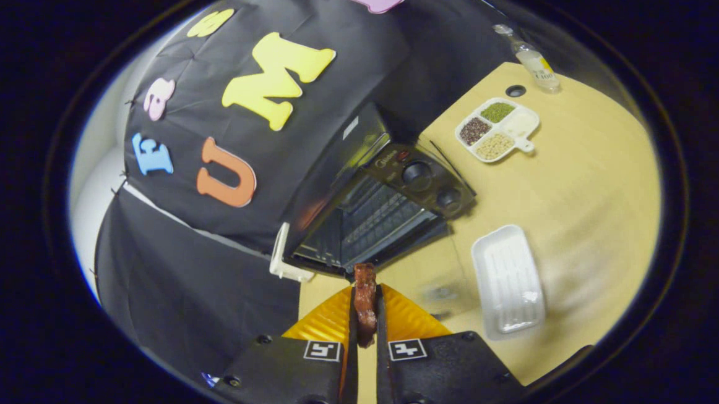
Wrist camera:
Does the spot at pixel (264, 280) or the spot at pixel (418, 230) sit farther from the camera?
Of the two, the spot at pixel (264, 280) and the spot at pixel (418, 230), the farther is the spot at pixel (264, 280).
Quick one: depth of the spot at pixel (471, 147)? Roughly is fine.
The z-distance from the camera to the spot at pixel (471, 147) is 33 cm.
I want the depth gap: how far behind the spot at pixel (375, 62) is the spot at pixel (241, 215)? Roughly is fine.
With the spot at pixel (375, 62) set to zero depth, the spot at pixel (241, 215) sits at 36 cm.
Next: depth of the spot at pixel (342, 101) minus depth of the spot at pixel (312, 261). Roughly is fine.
Seen from the camera, the spot at pixel (342, 101) lies further off than the spot at pixel (312, 261) by about 15 cm.
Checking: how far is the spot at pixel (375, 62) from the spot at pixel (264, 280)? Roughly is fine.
distance from the spot at pixel (375, 62) to the spot at pixel (264, 280) is roughly 118 cm
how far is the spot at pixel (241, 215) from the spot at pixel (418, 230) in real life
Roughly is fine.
A straight line from the spot at pixel (418, 230) to the spot at pixel (241, 215) would be 80 cm long.
